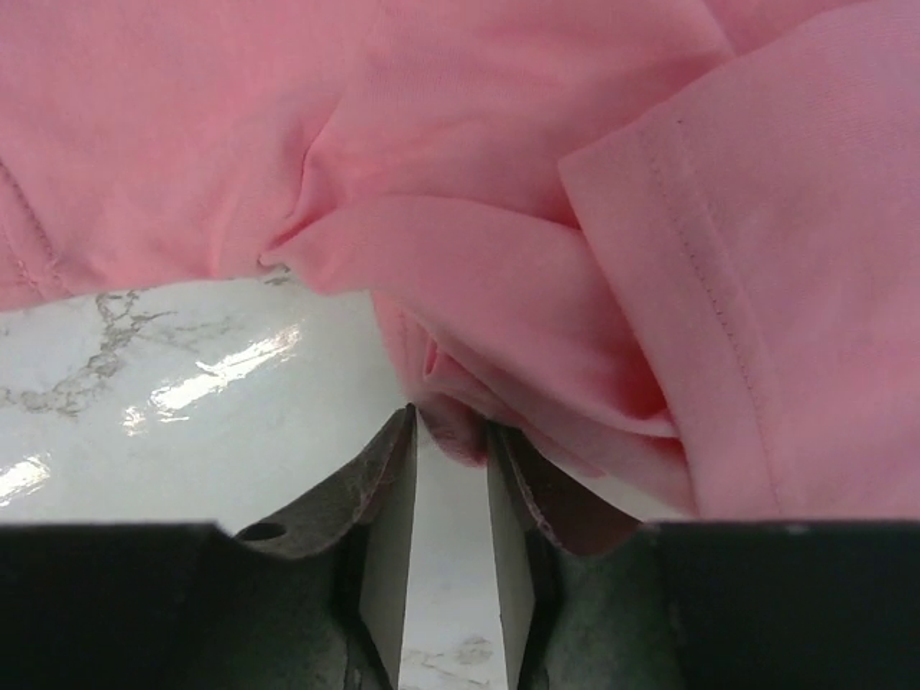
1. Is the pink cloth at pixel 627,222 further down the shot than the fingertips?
no
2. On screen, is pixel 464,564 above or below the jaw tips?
below
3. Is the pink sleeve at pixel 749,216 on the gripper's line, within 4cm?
no
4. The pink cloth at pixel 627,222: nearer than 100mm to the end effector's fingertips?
yes
